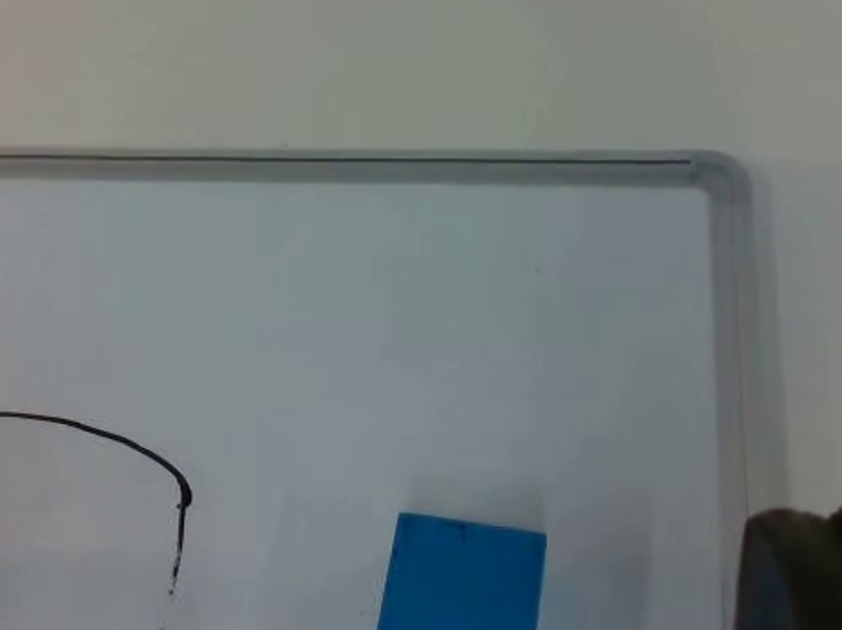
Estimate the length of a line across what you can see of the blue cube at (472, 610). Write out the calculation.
Actual span ≈ 4.8 cm
Endpoints: (383, 597), (536, 620)
Apparent span = √((536 − 383)² + (620 − 597)²) = 155 px
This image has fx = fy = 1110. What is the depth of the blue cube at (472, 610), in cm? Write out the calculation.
Depth = focal length × actual span / apparent span = 1110 × 4.8 / 155 = 34.4 cm
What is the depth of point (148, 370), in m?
0.462
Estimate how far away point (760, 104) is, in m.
0.484
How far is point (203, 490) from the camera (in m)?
0.434
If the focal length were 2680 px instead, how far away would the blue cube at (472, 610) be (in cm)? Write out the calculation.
Depth = focal length × actual span / apparent span = 2680 × 4.8 / 155 = 83.0 cm
